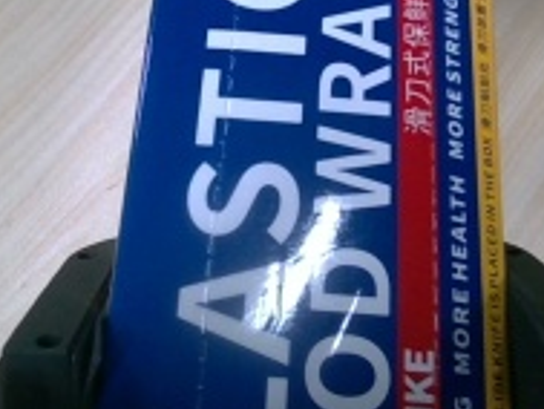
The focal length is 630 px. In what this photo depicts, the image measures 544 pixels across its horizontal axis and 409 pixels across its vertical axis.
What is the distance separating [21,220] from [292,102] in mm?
204

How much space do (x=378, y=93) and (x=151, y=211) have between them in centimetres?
3.9

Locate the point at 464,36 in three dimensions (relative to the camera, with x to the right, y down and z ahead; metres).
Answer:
(0.031, -0.027, 0.104)

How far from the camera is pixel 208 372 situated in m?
0.08

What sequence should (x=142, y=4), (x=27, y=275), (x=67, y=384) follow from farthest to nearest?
(x=142, y=4) > (x=27, y=275) > (x=67, y=384)

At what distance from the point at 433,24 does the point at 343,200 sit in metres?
0.04

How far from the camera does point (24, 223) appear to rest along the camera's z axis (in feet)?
0.87

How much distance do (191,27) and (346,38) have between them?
0.03 metres

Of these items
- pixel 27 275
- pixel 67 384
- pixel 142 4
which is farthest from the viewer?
pixel 142 4

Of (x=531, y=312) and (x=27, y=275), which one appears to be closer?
(x=531, y=312)

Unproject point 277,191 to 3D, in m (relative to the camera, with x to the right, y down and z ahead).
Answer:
(0.001, -0.002, 0.091)

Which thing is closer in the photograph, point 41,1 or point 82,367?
point 82,367

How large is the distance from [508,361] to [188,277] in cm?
4.5

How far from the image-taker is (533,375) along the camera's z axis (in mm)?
80

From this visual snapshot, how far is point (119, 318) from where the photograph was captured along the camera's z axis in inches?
3.26

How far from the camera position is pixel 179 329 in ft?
0.27

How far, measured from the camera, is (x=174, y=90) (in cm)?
9.5

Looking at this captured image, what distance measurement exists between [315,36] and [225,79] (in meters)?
0.02

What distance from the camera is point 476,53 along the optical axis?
10.3 cm

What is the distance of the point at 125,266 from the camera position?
0.280ft

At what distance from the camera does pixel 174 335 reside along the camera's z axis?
0.08m

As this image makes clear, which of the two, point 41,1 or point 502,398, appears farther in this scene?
point 41,1

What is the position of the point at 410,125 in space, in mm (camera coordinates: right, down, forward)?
(20, -12, 96)
